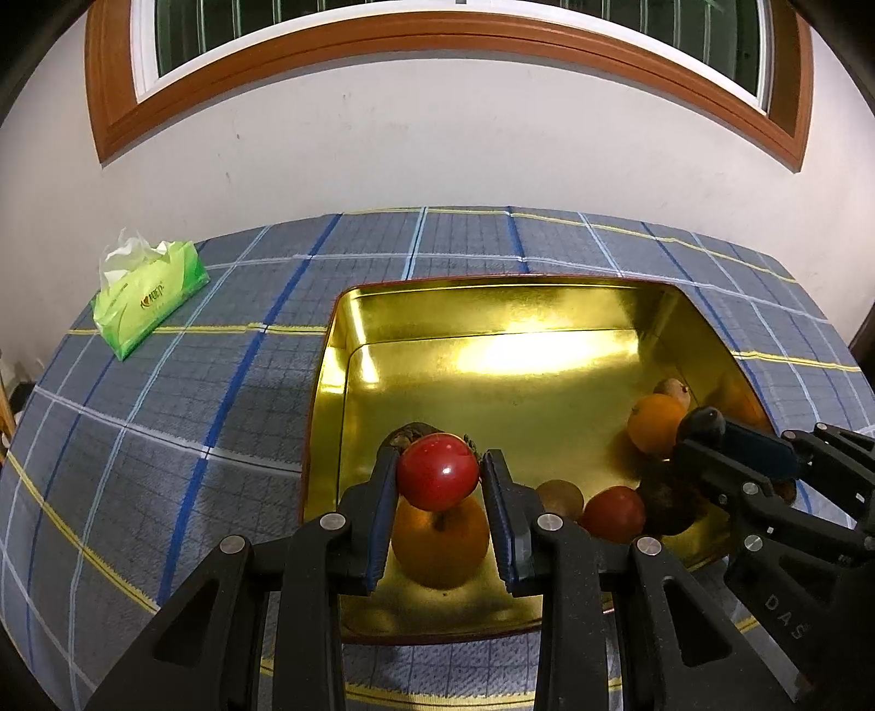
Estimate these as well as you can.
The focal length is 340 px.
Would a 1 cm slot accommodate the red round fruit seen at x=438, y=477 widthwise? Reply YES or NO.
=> NO
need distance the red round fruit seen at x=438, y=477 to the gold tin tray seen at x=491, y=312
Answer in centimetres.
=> 13.4 cm
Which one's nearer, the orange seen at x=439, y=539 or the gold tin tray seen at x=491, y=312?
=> The orange
